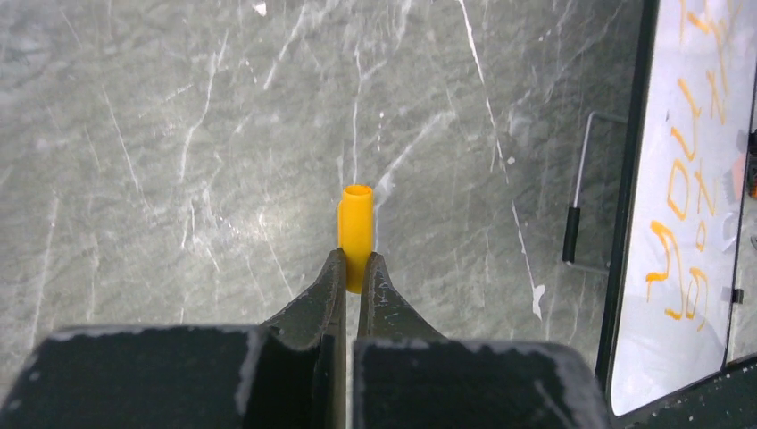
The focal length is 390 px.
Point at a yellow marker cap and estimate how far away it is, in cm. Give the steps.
Location: (355, 228)
Opposite edges: (338, 239), (373, 239)
Size in pixels = 373 - 338 = 35 px
Physical size: about 1.3 cm
Depth = focal length * physical size / size in pixels = 390 * 1.3 / 35 = 14.5 cm
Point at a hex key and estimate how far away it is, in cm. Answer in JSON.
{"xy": [575, 206], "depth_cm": 36.6}
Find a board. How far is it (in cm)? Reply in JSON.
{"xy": [687, 358], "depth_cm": 25.5}
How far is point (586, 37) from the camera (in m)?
0.373
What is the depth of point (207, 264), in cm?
31.9
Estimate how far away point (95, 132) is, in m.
0.307
